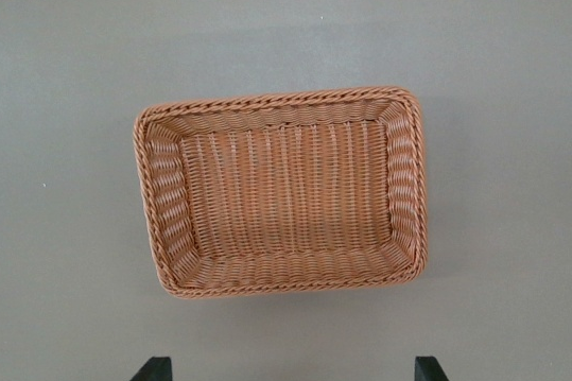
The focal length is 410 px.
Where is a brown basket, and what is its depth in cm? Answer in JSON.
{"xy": [276, 192], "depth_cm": 54.9}
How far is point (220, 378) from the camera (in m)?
0.60
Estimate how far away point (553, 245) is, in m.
0.57
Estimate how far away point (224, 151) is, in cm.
54.0
